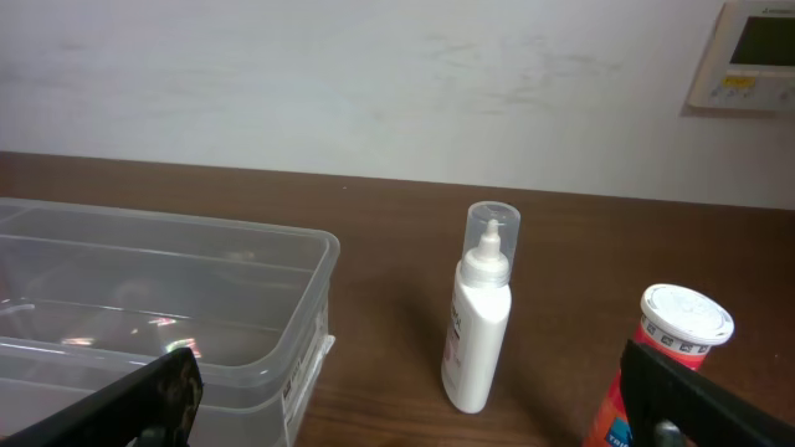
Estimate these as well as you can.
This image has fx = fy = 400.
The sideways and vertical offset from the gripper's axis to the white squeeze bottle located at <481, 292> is 2.0 in to the right and 2.6 in down.
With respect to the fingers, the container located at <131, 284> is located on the left.
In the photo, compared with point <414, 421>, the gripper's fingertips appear higher.
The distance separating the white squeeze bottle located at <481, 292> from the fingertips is 6.0 in.
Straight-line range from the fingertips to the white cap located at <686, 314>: 5.8 in.
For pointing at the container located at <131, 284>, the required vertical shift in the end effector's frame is down.
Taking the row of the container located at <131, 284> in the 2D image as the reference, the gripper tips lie below it.
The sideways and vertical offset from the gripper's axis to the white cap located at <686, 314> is 4.9 in to the right and 1.4 in down.
